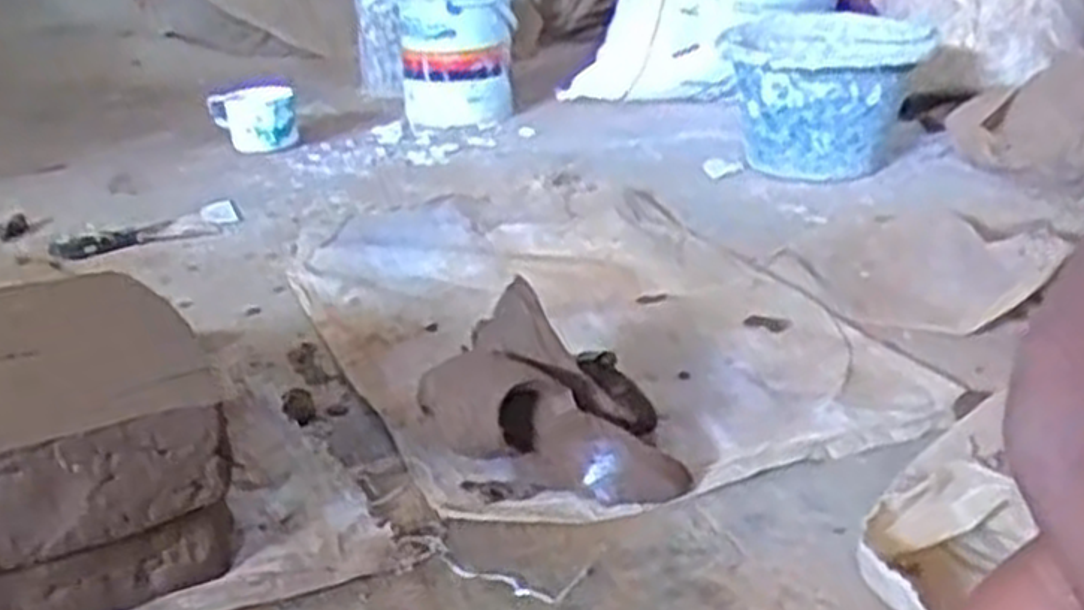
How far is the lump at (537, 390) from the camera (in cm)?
88.2
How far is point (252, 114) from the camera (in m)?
1.693
